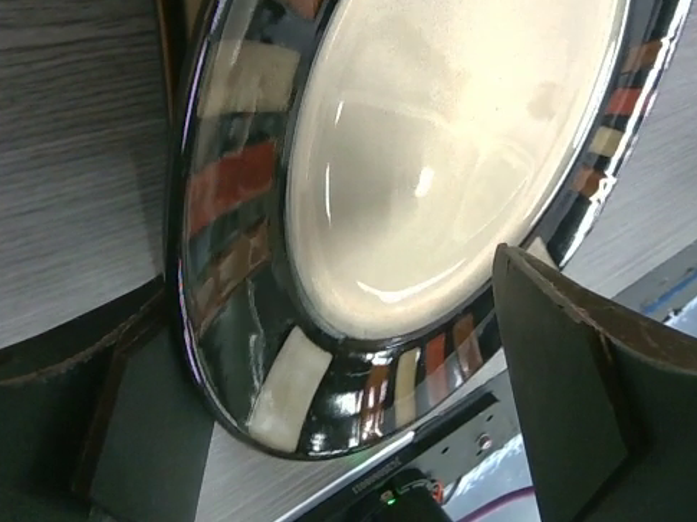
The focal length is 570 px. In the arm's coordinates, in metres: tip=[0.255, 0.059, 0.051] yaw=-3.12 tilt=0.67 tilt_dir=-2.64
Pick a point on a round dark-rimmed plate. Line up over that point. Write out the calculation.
Round dark-rimmed plate: pixel (303, 391)
Where the gripper would land: (324, 215)
Gap right in the image ≈ -0.021 m
Gap up in the image ≈ -0.043 m
Image right, in the arm's axes = (cos(yaw), sin(yaw)) = (cos(-3.12), sin(-3.12)) = (-1.000, -0.022)
Image up, in the arm's axes = (-sin(yaw), cos(yaw)) = (0.022, -1.000)
Move = gap right · image right + gap up · image up = -0.021 · (-1.000, -0.022) + (-0.043) · (0.022, -1.000) = (0.020, 0.043) m
New position = tip + move = (0.255, 0.059) + (0.020, 0.043) = (0.275, 0.102) m
Distance to move = √(0.020² + 0.043²) = 0.047 m
Lined up before the move (within 0.02 m)? 0.047 ≥ 0.02, so no
